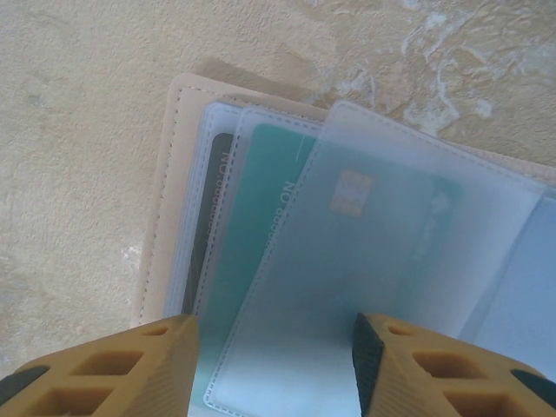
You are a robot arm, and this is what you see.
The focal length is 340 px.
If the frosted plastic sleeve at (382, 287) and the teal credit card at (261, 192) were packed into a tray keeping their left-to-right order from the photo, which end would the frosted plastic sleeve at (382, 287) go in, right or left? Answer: right
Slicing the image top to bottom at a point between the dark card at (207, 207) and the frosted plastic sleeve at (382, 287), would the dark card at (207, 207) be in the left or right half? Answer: left
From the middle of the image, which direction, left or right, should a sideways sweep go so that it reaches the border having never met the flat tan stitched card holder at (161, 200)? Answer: right
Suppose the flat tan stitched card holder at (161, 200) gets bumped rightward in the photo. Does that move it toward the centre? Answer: yes
